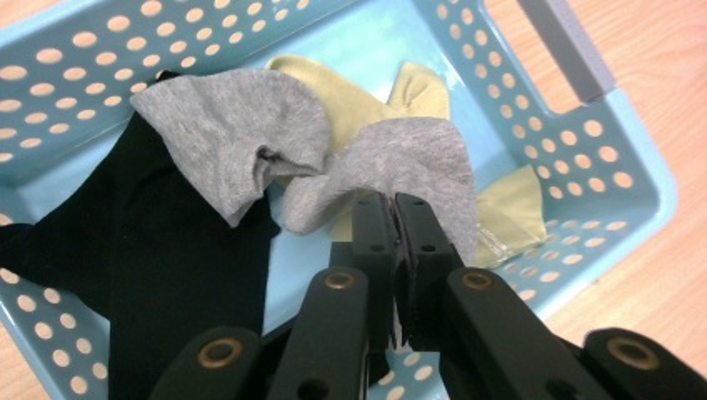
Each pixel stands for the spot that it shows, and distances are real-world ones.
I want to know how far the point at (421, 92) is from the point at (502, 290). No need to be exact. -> Approx. 183 mm.
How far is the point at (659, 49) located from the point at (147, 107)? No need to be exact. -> Approx. 356 mm.
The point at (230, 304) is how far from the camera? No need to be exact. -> Approx. 206 mm.
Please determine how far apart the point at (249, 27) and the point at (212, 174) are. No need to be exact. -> Approx. 89 mm.
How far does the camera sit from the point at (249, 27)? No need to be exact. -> Approx. 204 mm.
